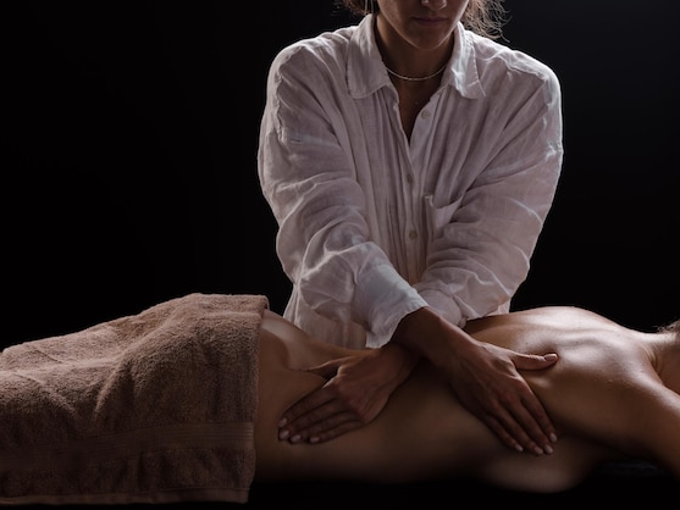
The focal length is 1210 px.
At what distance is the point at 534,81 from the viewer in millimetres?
2562

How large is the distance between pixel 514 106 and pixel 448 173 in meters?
0.20

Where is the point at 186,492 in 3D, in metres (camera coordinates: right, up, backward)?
(-0.27, -0.41, -2.11)

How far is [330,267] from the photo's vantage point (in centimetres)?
237

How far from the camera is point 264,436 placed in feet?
7.04

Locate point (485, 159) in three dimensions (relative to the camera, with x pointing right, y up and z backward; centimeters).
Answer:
(31, 20, -254)

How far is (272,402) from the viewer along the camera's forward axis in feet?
7.11

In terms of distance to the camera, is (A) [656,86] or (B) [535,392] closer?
(B) [535,392]

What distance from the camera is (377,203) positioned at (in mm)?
2576

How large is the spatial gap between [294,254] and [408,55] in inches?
19.4

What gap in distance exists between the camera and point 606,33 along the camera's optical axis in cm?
349

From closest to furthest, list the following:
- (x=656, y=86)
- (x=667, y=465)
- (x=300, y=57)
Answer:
(x=667, y=465) < (x=300, y=57) < (x=656, y=86)

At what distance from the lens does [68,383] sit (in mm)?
2143

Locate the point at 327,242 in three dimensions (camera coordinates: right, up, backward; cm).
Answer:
(-2, 3, -240)

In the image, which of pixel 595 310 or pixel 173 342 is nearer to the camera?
pixel 173 342

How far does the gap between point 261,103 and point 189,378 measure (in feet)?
5.22

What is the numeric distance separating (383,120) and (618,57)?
1208mm

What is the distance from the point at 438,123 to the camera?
2.58 meters

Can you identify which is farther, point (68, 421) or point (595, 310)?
point (595, 310)

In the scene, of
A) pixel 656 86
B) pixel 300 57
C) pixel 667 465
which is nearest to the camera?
pixel 667 465

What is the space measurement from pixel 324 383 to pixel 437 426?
8.8 inches

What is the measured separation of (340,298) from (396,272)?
125 millimetres

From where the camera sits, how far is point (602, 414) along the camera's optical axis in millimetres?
2099
